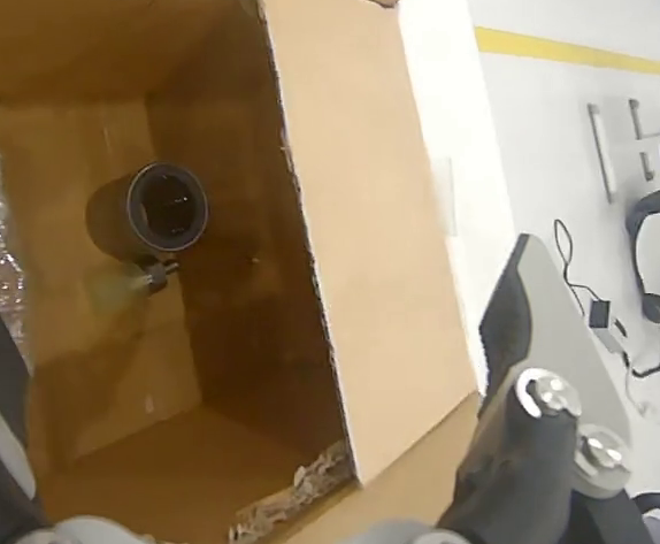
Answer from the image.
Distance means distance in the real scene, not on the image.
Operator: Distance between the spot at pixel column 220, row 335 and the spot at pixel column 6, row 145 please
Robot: About 182 mm, straight-line.
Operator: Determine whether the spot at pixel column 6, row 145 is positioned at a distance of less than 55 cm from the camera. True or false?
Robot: True
